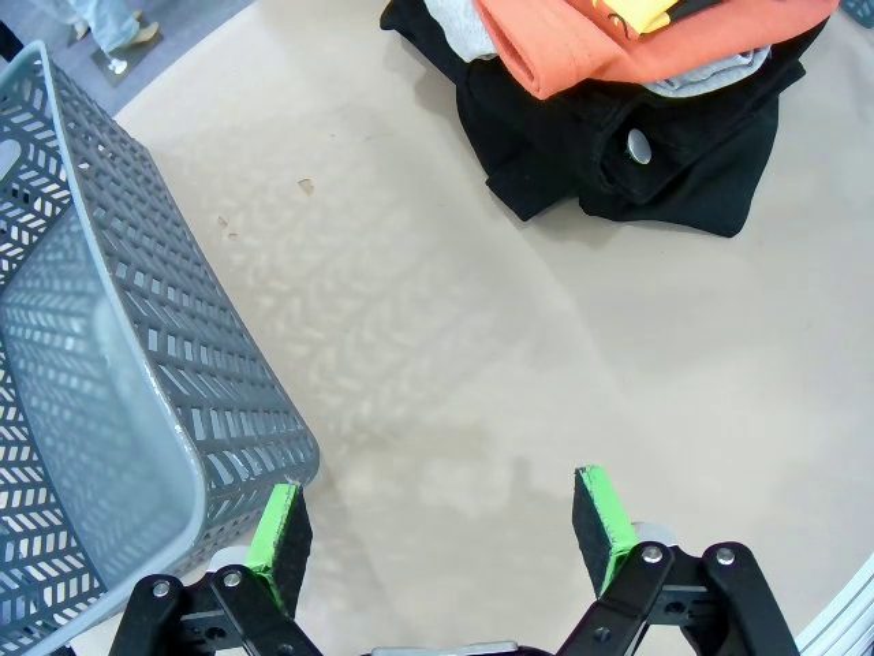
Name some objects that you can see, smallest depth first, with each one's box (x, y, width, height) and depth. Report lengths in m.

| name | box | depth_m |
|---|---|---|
| orange folded shirt | [475, 0, 363, 100] | 0.144 |
| gray folded garment | [643, 46, 127, 52] | 0.154 |
| gray folded garment | [425, 0, 71, 62] | 0.182 |
| black folded garment | [381, 0, 444, 236] | 0.189 |
| gray plastic basket | [0, 44, 318, 611] | 0.267 |

